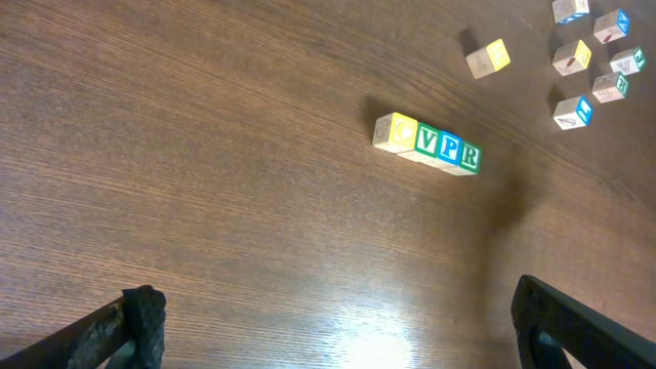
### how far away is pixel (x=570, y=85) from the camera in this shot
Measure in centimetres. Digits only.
49.4

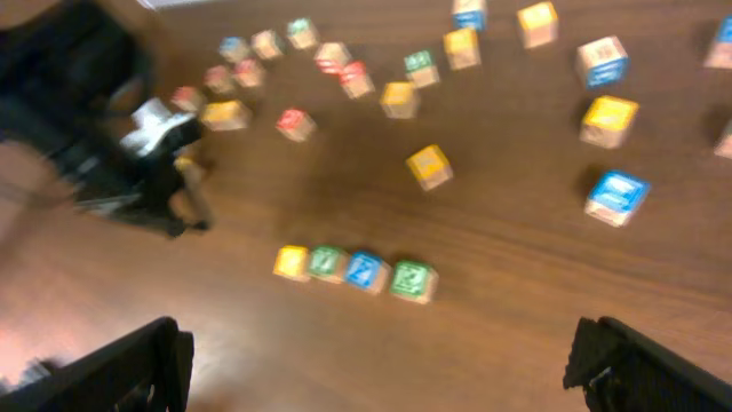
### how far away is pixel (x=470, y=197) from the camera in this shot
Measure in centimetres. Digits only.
40.0

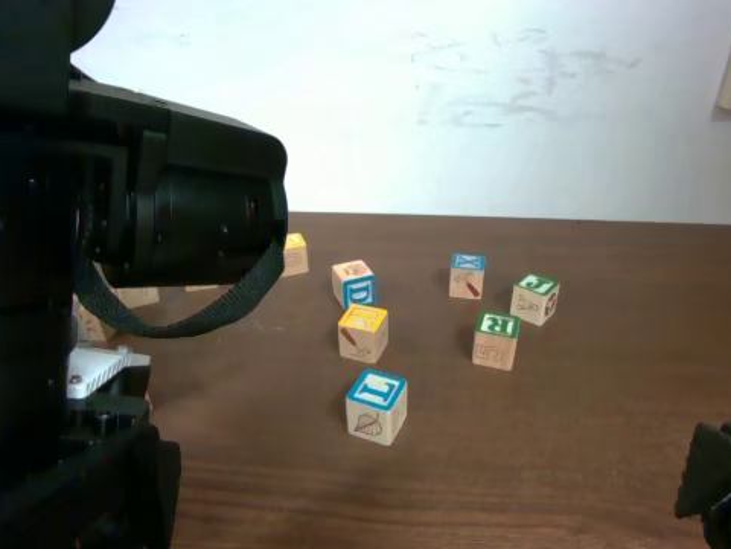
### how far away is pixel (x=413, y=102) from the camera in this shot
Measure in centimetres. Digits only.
58.4

